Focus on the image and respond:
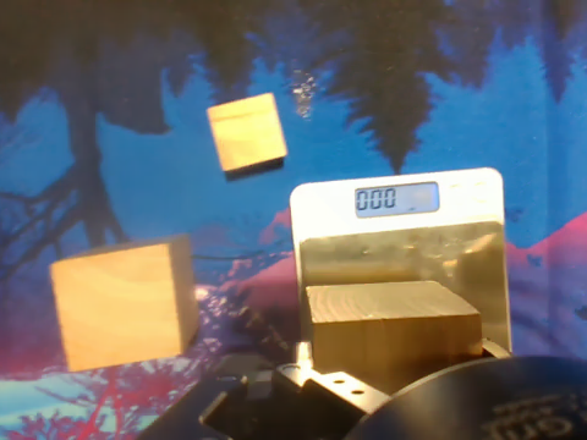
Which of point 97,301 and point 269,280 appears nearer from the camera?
point 97,301

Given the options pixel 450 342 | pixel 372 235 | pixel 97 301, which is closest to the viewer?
pixel 450 342

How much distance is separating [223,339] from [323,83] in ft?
0.464

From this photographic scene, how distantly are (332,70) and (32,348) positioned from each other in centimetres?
20.9

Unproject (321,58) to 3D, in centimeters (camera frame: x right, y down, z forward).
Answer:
(1.4, -8.2, 28.1)

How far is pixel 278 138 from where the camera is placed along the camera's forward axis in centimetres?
25.4

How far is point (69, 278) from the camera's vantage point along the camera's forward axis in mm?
235

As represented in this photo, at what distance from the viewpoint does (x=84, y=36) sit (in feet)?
0.908

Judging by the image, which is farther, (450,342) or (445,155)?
(445,155)

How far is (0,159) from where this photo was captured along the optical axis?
279 millimetres

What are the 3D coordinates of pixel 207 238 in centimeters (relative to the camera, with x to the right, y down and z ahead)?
(-4.4, 1.0, 28.4)

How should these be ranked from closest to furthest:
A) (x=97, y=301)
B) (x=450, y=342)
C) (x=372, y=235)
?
(x=450, y=342)
(x=97, y=301)
(x=372, y=235)

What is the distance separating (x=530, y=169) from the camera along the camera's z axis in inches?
11.29

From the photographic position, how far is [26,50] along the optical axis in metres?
0.277

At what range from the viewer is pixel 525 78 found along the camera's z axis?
284mm

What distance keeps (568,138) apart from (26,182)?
277 millimetres

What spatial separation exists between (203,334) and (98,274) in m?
0.073

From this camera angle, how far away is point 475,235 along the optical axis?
10.87 inches

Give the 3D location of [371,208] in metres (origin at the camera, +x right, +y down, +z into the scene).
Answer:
(0.039, -0.006, 0.277)

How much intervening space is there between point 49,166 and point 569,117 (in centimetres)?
26.6

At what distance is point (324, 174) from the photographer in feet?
0.933

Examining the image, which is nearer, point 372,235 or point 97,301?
point 97,301

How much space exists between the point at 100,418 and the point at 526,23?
298 millimetres
